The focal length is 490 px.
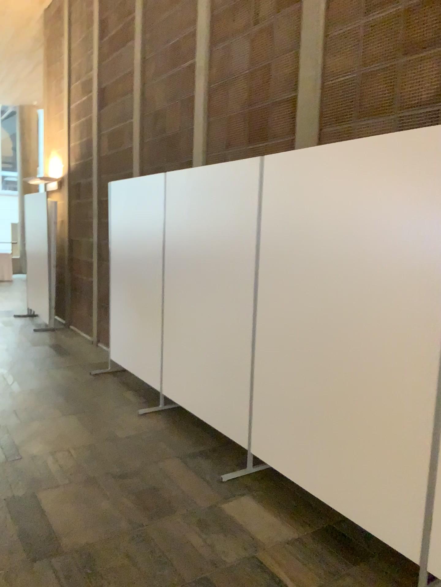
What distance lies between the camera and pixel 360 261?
88.5 inches

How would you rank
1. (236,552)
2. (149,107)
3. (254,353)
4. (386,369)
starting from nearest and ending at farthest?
1. (386,369)
2. (236,552)
3. (254,353)
4. (149,107)

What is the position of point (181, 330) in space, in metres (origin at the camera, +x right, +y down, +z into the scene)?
(-0.30, 0.29, 3.73)

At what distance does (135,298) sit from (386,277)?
2.77 metres

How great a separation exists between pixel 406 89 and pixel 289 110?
2.74 ft

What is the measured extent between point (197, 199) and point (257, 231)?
0.74m

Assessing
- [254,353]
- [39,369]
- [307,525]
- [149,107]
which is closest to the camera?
[307,525]

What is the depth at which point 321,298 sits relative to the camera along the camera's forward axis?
2.47 metres

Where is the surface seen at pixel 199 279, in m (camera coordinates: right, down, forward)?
(-0.15, -0.08, 3.46)

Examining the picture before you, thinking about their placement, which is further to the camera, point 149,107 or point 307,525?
point 149,107

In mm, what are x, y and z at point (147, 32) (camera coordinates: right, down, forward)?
(-692, -2417, 4570)

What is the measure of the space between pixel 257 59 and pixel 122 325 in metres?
2.75

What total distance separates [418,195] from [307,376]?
3.54 ft

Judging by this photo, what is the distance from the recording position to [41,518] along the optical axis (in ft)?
8.24

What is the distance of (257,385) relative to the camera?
2957mm

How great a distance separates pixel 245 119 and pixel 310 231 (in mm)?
1241

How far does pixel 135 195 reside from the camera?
4398mm

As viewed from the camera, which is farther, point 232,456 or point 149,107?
point 149,107

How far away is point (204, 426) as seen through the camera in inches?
143

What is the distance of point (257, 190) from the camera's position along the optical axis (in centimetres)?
287

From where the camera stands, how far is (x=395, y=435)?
2.12 m

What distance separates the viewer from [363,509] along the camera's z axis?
7.54 ft

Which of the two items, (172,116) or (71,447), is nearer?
(71,447)
